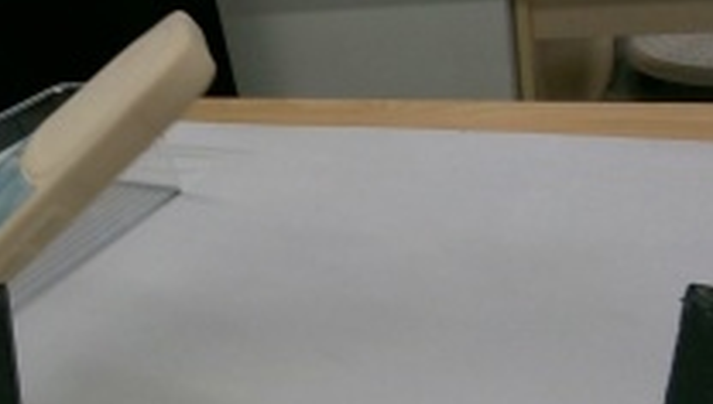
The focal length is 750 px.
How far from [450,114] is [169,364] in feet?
1.052

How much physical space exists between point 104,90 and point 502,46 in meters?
1.453

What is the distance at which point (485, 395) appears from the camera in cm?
27.4

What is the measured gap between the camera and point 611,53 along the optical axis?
80.04 inches

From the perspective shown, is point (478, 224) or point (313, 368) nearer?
point (313, 368)

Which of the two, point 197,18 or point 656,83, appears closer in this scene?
point 197,18

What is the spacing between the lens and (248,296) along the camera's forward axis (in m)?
0.362

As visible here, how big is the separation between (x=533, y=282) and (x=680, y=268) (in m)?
0.058

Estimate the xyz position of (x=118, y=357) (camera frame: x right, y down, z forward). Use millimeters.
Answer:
(-112, 73, 336)

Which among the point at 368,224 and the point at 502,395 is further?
the point at 368,224

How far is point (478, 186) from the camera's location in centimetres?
41.7

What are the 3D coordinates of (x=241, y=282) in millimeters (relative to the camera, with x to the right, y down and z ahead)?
(-59, 41, 376)

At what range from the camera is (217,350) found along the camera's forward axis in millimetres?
326

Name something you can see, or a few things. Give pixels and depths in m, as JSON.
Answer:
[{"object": "phone case", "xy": [97, 118], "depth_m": 0.178}]

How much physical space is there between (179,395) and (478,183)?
0.205 m

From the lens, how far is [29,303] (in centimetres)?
40.2

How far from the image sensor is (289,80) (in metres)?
1.852

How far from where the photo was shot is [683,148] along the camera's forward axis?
0.411 metres
